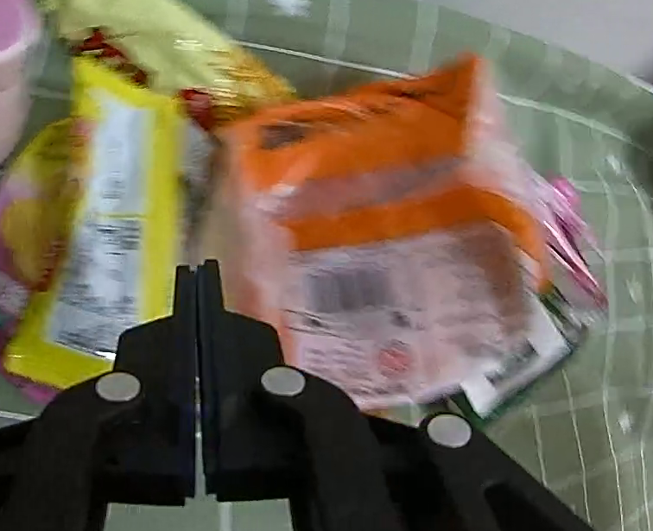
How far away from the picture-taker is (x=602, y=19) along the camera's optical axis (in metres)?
0.308

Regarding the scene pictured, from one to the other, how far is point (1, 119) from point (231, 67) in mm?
111

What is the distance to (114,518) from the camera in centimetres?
15.6

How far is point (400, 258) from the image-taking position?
0.198m

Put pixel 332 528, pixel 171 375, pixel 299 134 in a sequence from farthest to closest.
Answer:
pixel 299 134
pixel 171 375
pixel 332 528

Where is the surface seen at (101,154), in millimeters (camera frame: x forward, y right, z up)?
(183, -84, 41)

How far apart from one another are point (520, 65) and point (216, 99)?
7.52 inches

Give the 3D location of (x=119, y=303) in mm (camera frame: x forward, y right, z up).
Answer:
(173, -70, -15)

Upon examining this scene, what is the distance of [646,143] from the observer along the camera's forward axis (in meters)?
0.401

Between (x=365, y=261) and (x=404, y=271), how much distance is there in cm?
1.5

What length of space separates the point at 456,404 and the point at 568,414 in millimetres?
116

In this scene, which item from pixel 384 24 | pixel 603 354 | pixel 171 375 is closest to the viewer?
pixel 171 375

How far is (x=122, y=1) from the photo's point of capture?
21.5cm

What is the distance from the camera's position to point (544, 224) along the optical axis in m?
0.299

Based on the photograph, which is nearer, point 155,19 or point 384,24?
point 155,19

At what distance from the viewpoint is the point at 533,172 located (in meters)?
0.323

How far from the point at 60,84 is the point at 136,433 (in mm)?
210

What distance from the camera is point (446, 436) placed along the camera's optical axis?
7.3cm

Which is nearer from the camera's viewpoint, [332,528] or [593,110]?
[332,528]

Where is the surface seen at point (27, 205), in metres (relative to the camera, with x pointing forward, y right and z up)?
(0.182, -0.115, 0.021)

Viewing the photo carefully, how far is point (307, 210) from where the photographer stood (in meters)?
0.199

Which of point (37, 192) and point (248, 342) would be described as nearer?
point (248, 342)

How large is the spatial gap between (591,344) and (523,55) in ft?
0.647
